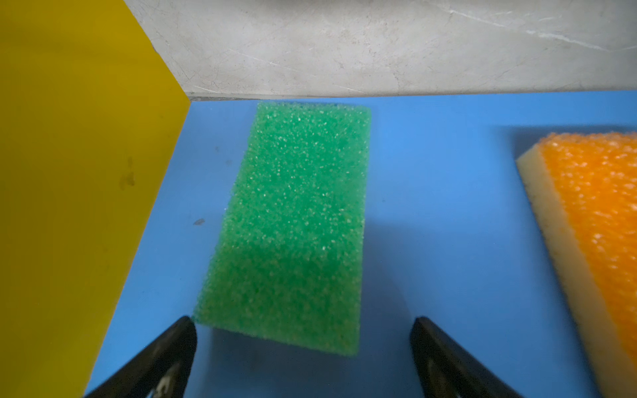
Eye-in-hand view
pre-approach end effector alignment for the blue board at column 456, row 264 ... right: 2.9 in, then up: 0.5 in
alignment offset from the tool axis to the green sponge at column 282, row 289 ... left: 0.3 in, then up: 0.6 in
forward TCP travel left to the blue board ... 0.8 in
